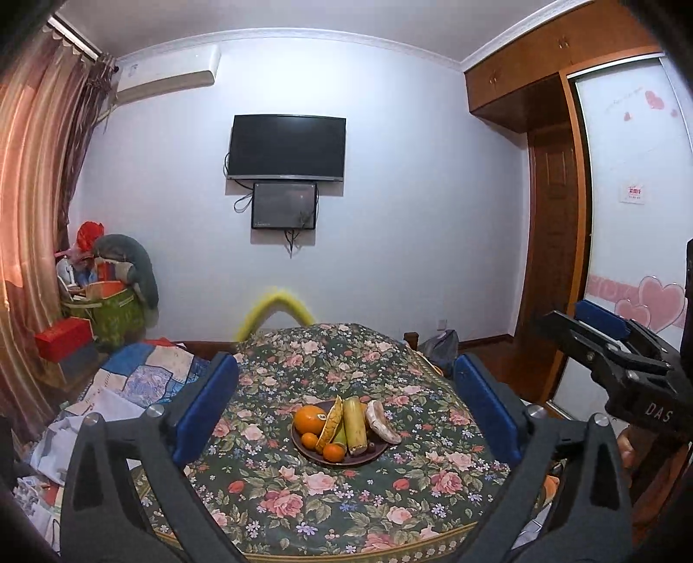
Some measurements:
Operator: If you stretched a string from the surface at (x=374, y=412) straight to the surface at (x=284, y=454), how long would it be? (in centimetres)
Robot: 18.7
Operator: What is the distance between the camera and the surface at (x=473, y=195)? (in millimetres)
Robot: 1896
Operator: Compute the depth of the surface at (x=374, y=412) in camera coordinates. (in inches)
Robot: 18.1
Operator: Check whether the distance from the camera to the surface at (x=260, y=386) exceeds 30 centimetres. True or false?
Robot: true
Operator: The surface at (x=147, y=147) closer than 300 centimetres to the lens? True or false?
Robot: true
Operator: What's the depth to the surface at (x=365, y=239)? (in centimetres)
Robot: 177.0
